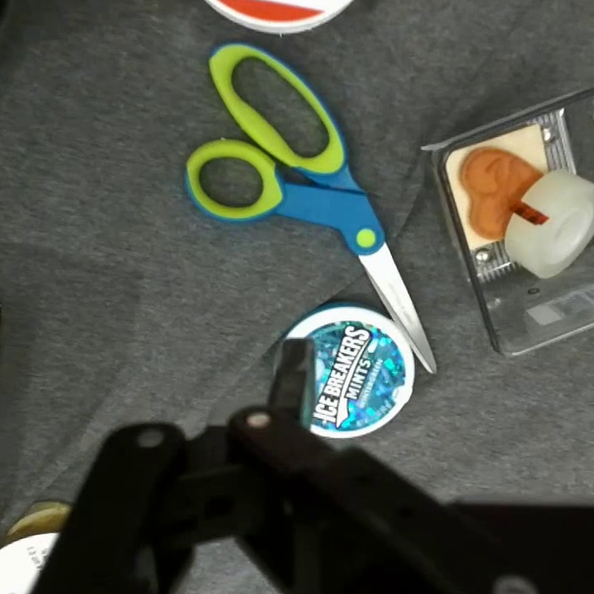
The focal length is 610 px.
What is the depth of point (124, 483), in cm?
9.6
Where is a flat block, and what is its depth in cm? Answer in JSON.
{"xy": [494, 190], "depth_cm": 30.7}
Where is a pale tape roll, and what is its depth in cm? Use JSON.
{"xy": [552, 222], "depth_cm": 29.9}
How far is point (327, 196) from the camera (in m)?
0.317
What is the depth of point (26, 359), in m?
0.332
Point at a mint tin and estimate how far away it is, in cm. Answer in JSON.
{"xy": [362, 374], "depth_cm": 33.3}
